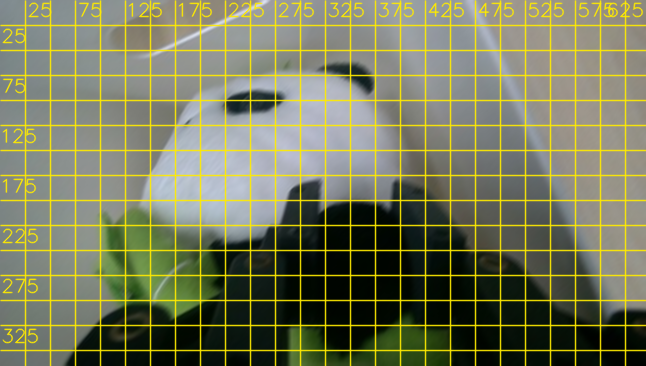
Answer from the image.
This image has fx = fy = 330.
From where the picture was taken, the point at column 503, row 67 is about 8.7 in away.
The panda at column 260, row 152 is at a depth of 4.6 in.
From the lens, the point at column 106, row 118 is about 11.0 in away.
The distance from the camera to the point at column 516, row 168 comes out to 8.6 in.
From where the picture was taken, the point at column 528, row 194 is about 8.5 in away.
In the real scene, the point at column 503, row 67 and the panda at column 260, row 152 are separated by 7.5 in, point to point.
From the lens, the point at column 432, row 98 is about 9.1 in away.
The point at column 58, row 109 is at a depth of 11.3 in.
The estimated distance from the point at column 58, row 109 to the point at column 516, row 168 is 14.5 in.
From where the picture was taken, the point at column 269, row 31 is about 10.1 in away.
